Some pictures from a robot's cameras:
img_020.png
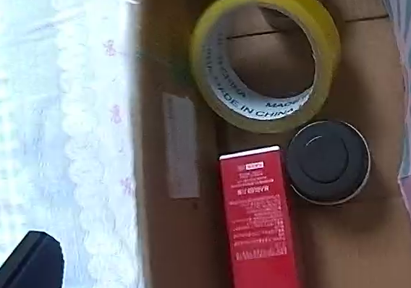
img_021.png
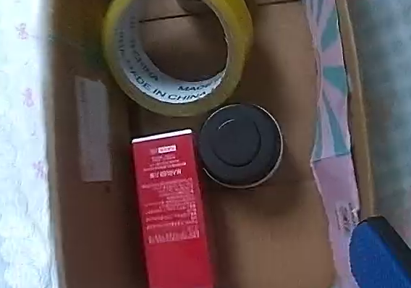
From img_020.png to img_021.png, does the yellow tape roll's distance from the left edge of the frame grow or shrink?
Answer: shrink
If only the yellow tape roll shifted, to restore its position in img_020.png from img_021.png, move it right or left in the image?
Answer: right
